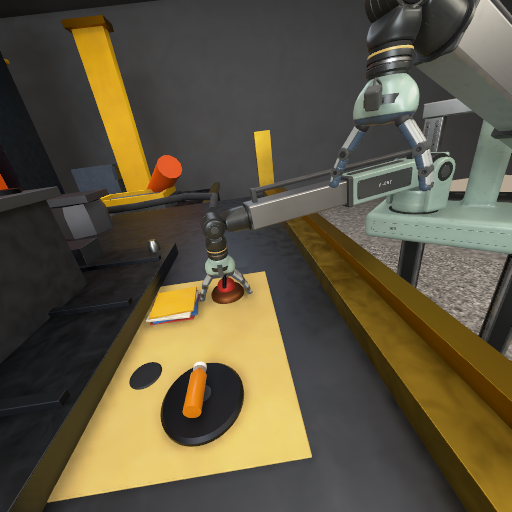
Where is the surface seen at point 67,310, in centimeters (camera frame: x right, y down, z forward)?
(-54.6, 15.8, 68.2)

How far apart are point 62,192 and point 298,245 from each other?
3.663 m

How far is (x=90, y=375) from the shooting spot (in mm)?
479

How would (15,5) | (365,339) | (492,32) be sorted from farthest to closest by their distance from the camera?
(15,5)
(365,339)
(492,32)

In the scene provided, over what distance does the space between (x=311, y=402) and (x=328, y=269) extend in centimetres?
40.6

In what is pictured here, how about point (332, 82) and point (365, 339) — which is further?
point (332, 82)

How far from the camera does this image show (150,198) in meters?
2.411

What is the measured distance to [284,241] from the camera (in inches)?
45.62

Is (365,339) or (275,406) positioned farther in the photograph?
(365,339)

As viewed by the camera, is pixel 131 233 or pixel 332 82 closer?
pixel 131 233

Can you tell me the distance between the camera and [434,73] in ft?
1.278

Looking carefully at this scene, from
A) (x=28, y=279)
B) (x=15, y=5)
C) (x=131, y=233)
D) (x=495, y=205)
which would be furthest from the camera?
(x=15, y=5)

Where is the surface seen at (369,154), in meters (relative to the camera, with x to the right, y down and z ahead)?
(2.398, -2.145, 4.976)

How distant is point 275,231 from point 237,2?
4728 mm

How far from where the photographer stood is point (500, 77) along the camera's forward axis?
1.206ft

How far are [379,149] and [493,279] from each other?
3901 mm

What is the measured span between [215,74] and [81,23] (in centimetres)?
212.0

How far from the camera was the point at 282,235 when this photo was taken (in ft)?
4.057

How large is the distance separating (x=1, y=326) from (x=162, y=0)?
536.4cm

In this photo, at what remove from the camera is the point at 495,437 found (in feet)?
1.009

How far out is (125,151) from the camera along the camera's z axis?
10.360 feet

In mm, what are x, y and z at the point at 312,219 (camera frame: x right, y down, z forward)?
(263, -170, 1097)

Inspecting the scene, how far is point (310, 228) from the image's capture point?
43.59 inches
